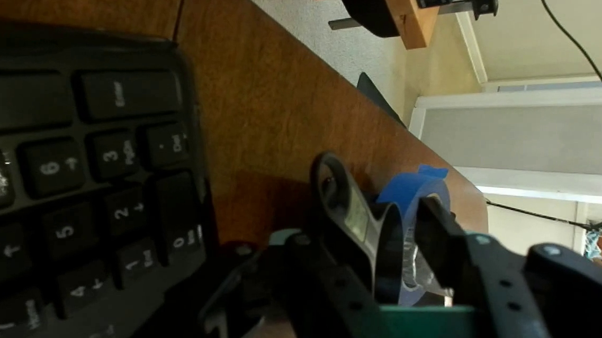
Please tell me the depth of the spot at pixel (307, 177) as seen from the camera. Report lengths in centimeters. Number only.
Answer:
24.7
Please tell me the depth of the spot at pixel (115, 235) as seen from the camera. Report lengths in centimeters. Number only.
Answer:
12.7
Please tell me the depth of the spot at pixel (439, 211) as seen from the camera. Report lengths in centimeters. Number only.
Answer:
15.0
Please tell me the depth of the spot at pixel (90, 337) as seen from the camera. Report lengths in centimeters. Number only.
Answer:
12.3
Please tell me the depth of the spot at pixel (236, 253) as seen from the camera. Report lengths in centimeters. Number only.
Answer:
11.4
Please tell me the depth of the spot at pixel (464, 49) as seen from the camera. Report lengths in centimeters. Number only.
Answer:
314.5
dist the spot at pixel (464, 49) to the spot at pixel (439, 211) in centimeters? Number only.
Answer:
338.6
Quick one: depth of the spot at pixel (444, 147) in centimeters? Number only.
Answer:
227.2
